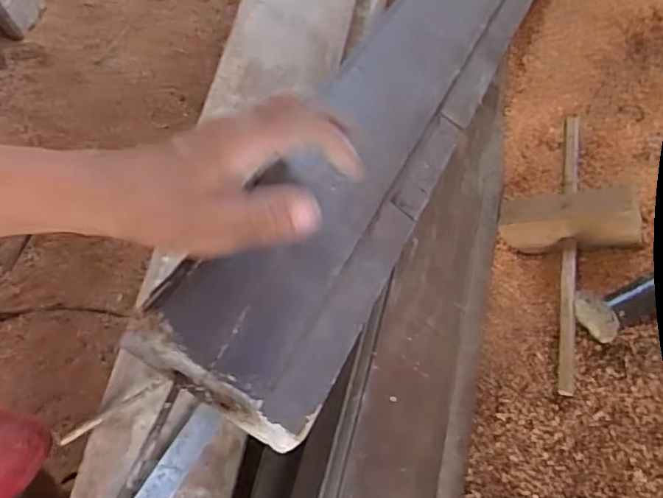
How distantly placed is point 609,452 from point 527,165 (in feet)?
1.045

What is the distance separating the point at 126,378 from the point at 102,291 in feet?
2.585

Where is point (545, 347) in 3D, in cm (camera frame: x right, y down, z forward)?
(20.2, 9.3, 53.5)

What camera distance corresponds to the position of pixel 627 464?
1.544 ft

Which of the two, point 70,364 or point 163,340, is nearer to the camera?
point 163,340

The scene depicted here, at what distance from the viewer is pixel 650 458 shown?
470 millimetres

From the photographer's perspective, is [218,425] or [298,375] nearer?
[298,375]

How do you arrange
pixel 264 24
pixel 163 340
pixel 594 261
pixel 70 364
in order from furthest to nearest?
pixel 70 364
pixel 264 24
pixel 594 261
pixel 163 340

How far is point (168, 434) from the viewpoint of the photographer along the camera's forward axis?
1.635 ft

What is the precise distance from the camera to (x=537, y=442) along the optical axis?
489mm

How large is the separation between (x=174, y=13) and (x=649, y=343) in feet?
4.929

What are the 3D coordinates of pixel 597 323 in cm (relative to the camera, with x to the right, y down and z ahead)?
(24.0, 6.7, 51.2)

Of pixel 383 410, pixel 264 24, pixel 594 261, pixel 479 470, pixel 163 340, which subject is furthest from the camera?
pixel 264 24

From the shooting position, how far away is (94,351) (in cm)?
120.2

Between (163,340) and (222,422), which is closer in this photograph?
(163,340)

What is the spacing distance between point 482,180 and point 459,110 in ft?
0.296

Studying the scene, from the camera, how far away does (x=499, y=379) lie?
53.3cm

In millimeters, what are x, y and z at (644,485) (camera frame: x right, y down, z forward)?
(255, 193, 463)

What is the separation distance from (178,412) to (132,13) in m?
1.427

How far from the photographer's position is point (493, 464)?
0.491m

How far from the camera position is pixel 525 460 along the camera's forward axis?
0.486 meters

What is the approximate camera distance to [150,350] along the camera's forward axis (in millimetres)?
346

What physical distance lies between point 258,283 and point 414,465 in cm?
18.2
